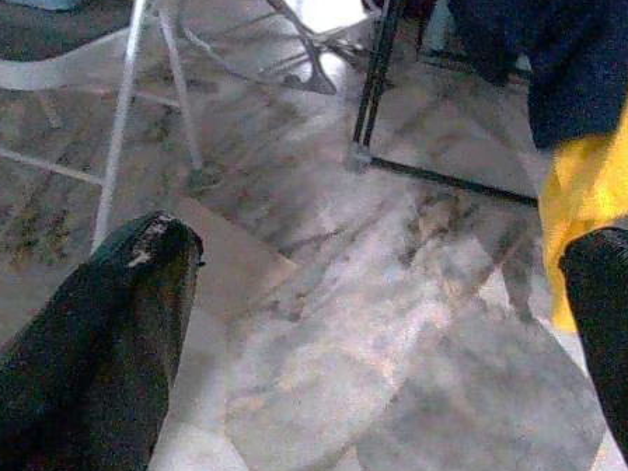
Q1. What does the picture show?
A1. A view down between two black gripper fingers shows a grey and white patterned floor with metal chair legs and dark blue and yellow fabric at the right.

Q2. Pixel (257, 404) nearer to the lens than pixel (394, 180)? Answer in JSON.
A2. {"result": true}

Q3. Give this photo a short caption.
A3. Looking down at a floor among chair legs

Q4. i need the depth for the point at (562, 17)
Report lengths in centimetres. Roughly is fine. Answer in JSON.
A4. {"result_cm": 63}

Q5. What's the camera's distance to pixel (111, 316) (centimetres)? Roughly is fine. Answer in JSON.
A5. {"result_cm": 7}

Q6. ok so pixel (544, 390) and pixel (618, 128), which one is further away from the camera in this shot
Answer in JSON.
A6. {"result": "pixel (544, 390)"}

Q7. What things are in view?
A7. Metal chair legs, a patterned floor, dark blue and yellow fabric, black gripper fingers

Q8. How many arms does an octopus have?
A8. An octopus has eight arms.

